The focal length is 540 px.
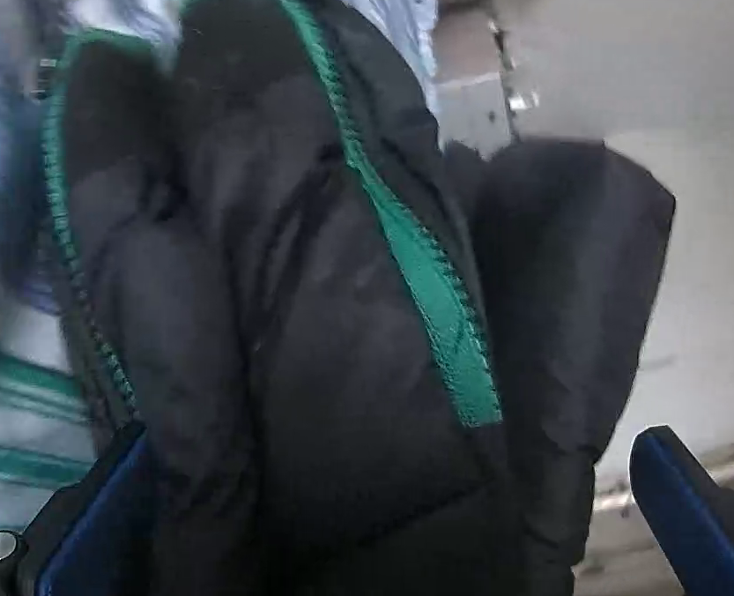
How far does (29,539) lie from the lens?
0.071 meters

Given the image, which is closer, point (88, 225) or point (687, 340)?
point (88, 225)

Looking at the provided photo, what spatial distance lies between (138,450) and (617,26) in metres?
2.616

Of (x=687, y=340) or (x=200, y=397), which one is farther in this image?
(x=687, y=340)

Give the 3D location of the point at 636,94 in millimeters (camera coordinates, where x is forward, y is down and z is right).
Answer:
(2498, -1069, 1416)

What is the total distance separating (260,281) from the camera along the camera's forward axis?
114 mm

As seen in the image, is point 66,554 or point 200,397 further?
point 200,397

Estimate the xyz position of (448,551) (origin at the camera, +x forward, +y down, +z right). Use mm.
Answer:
(110, 56, 17)

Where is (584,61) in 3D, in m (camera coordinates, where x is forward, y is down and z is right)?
(2.289, -1.126, 1.028)

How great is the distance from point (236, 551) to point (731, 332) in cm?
287.5

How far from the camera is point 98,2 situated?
14.0 cm

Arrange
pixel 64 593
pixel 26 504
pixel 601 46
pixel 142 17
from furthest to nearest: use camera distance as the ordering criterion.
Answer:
pixel 601 46 → pixel 142 17 → pixel 26 504 → pixel 64 593

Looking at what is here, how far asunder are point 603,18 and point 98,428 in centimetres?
254.6

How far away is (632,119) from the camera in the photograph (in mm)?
2693

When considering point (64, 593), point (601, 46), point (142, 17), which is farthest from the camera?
point (601, 46)

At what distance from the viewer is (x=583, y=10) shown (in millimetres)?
2002

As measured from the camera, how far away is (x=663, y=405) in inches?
92.10

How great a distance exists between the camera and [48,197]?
11.3 cm

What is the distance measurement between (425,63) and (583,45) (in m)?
1.337

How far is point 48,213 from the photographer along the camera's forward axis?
0.400 ft

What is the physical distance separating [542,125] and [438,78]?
1093 mm

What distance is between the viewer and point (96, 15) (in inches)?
5.51

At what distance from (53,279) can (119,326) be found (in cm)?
2.9
